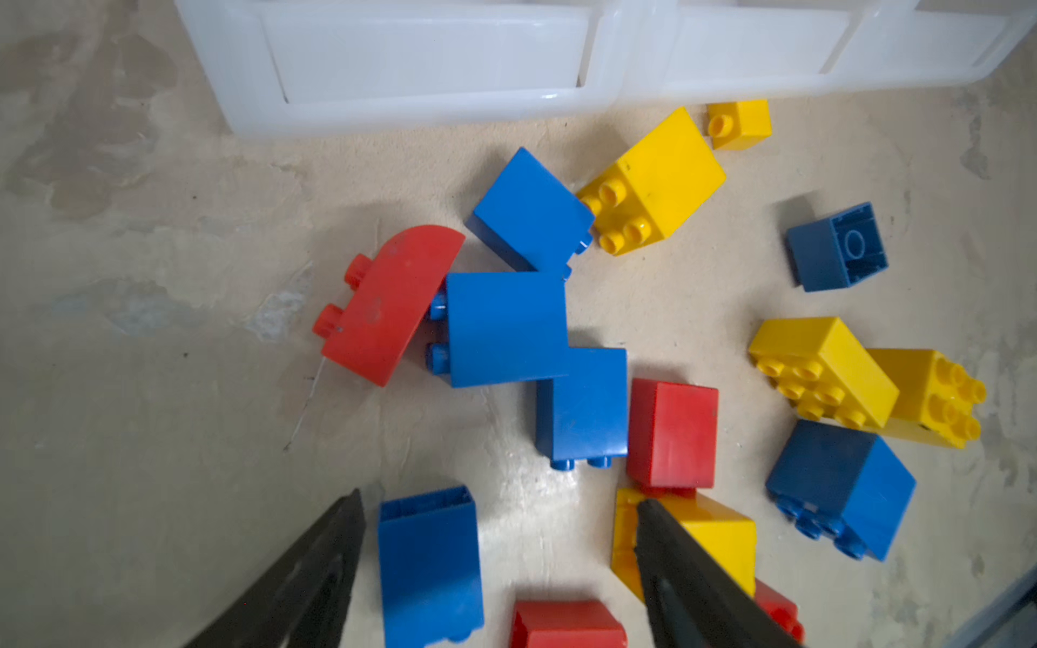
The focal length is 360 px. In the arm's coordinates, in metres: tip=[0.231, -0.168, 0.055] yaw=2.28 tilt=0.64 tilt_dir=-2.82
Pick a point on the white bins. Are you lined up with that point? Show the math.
White bins: at (427, 109)
Going straight down, the gripper lands at: (465, 472)
Offset right in the image ≈ -0.018 m
Offset up in the image ≈ 0.112 m
Image right, in the arm's axes = (cos(yaw), sin(yaw)) = (cos(2.28), sin(2.28)) = (-0.651, 0.759)
Image up, in the arm's axes = (-sin(yaw), cos(yaw)) = (-0.759, -0.651)
Move = offset right × image right + offset up × image up = -0.018 × (-0.651, 0.759) + 0.112 × (-0.759, -0.651) = (-0.073, -0.087) m
Goal = tip + move = (0.231, -0.168) + (-0.073, -0.087) = (0.158, -0.255) m
Distance to move = √((-0.073)² + (-0.087)²) = 0.114 m
Lined up (within 0.02 m)? 0.114 ≥ 0.02, so no
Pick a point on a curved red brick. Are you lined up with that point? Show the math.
Curved red brick: at (386, 305)
Going straight down, the gripper lands at: (465, 472)
Offset right in the image ≈ -0.029 m
Offset up in the image ≈ 0.054 m
Image right, in the arm's axes = (cos(yaw), sin(yaw)) = (cos(2.28), sin(2.28)) = (-0.651, 0.759)
Image up, in the arm's axes = (-sin(yaw), cos(yaw)) = (-0.759, -0.651)
Move = offset right × image right + offset up × image up = -0.029 × (-0.651, 0.759) + 0.054 × (-0.759, -0.651) = (-0.022, -0.057) m
Goal = tip + move = (0.231, -0.168) + (-0.022, -0.057) = (0.209, -0.225) m
Distance to move = √((-0.022)² + (-0.057)²) = 0.061 m
Lined up (within 0.02 m)? 0.061 ≥ 0.02, so no
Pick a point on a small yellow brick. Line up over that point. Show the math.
Small yellow brick: at (738, 123)
Going straight down, the gripper lands at: (465, 472)
Offset right in the image ≈ 0.122 m
Offset up in the image ≈ 0.139 m
Image right, in the arm's axes = (cos(yaw), sin(yaw)) = (cos(2.28), sin(2.28)) = (-0.651, 0.759)
Image up, in the arm's axes = (-sin(yaw), cos(yaw)) = (-0.759, -0.651)
Move = offset right × image right + offset up × image up = 0.122 × (-0.651, 0.759) + 0.139 × (-0.759, -0.651) = (-0.185, 0.002) m
Goal = tip + move = (0.231, -0.168) + (-0.185, 0.002) = (0.046, -0.166) m
Distance to move = √((-0.185)² + 0.002²) = 0.185 m
Lined up before the move (within 0.02 m)? 0.185 ≥ 0.02, so no
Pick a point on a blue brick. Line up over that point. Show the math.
Blue brick: at (430, 560)
Going straight down, the gripper lands at: (465, 472)
Offset right in the image ≈ -0.014 m
Offset up in the image ≈ -0.021 m
Image right, in the arm's axes = (cos(yaw), sin(yaw)) = (cos(2.28), sin(2.28)) = (-0.651, 0.759)
Image up, in the arm's axes = (-sin(yaw), cos(yaw)) = (-0.759, -0.651)
Move = offset right × image right + offset up × image up = -0.014 × (-0.651, 0.759) + (-0.021) × (-0.759, -0.651) = (0.025, 0.003) m
Goal = tip + move = (0.231, -0.168) + (0.025, 0.003) = (0.256, -0.165) m
Distance to move = √(0.025² + 0.003²) = 0.025 m
Lined up before the move (within 0.02 m)? 0.025 ≥ 0.02, so no
